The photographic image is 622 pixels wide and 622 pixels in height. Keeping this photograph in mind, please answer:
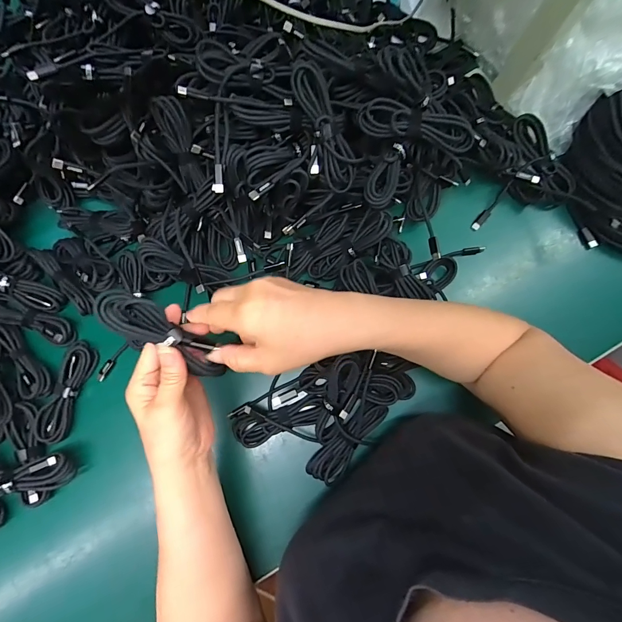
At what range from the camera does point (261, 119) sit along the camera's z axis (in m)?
0.332

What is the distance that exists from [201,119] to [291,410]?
33.2cm

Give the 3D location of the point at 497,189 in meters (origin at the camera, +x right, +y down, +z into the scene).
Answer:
(0.229, -0.149, 0.414)

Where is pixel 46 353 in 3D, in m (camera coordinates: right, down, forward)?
(-0.326, 0.053, 0.416)

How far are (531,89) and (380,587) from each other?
519 millimetres

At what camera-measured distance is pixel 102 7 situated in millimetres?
378

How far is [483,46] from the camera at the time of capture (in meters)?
0.439

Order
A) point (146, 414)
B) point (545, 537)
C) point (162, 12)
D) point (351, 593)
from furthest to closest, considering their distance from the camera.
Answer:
point (162, 12)
point (146, 414)
point (351, 593)
point (545, 537)

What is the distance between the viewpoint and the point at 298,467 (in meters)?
0.381

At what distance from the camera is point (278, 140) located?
368 mm

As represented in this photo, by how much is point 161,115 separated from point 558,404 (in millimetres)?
448

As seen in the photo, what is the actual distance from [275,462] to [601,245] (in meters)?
0.468

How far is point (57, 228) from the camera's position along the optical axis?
439 millimetres

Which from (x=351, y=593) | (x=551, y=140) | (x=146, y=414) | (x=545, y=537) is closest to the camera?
(x=545, y=537)

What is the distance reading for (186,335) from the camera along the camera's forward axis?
0.957ft

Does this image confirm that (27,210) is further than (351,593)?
Yes

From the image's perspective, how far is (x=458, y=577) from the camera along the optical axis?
199mm

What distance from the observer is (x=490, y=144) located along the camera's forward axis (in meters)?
0.388

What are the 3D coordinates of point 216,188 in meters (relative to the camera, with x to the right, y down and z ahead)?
(-0.092, -0.119, 0.330)

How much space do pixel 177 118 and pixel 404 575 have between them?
1.450 ft

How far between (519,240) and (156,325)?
43.6 cm

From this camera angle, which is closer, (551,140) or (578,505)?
(578,505)

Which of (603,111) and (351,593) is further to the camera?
(603,111)
